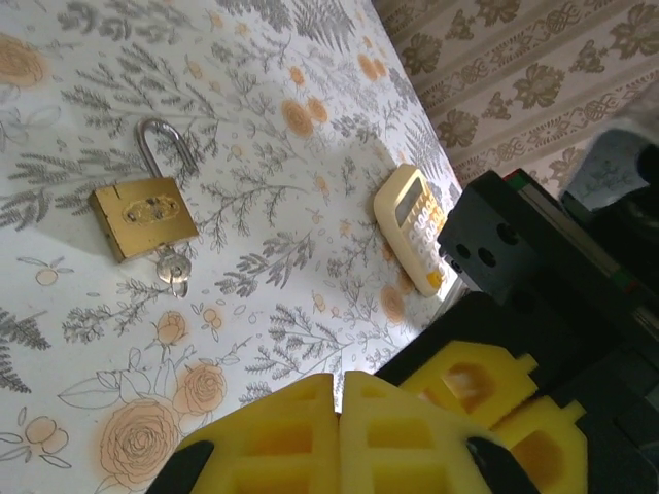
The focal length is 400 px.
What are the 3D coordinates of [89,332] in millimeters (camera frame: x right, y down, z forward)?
(-118, 41, 193)

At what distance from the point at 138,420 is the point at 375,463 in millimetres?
181

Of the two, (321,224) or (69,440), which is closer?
(69,440)

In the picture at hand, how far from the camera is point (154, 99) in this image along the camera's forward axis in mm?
265

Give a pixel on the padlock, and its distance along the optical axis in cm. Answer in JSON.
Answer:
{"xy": [141, 214], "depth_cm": 21.4}

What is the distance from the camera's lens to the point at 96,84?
23.6 centimetres

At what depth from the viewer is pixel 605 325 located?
0.091 meters

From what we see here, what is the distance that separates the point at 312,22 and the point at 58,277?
1.330 feet

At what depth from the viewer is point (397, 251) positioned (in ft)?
1.394

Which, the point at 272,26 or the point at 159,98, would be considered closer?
the point at 159,98

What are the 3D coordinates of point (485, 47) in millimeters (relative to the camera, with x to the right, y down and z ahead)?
(241, -317, 630)

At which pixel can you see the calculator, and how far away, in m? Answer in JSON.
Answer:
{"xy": [410, 228], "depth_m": 0.430}

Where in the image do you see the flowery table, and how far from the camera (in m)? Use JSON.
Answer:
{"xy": [270, 124], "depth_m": 0.348}

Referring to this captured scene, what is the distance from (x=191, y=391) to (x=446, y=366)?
0.172 metres

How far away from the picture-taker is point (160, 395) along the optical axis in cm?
20.8

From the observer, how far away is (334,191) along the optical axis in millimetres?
387

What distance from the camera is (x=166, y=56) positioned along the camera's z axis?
0.283m

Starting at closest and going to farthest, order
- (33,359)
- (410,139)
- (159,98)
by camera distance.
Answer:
(33,359) → (159,98) → (410,139)

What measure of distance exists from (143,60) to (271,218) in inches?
5.44

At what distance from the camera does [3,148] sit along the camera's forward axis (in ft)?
0.624
